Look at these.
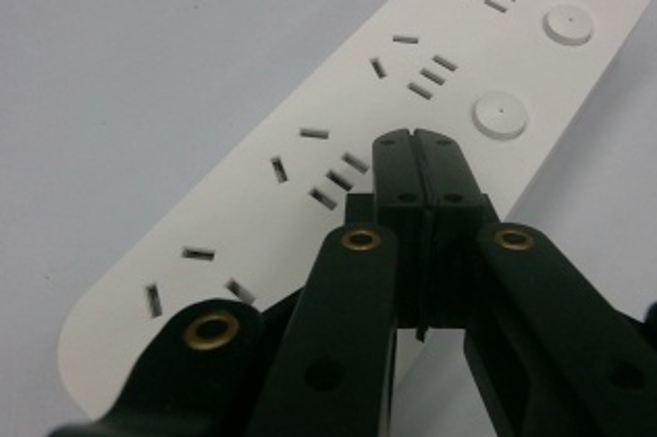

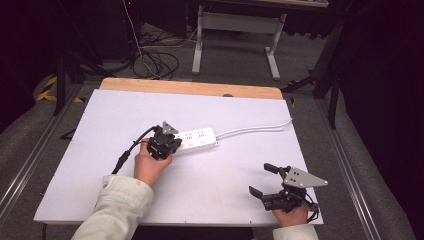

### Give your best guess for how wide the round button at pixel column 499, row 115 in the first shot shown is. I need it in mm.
15

